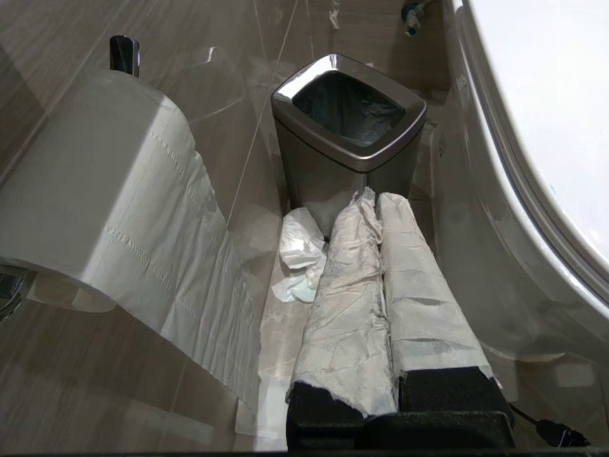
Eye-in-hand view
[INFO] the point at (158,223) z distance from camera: 9 inches.
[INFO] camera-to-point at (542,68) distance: 17 inches.
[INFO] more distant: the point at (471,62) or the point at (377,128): The point at (377,128).
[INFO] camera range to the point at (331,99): 29 inches.
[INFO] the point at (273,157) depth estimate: 31 inches.
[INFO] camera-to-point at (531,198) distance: 15 inches.
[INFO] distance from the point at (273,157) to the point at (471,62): 16 inches.
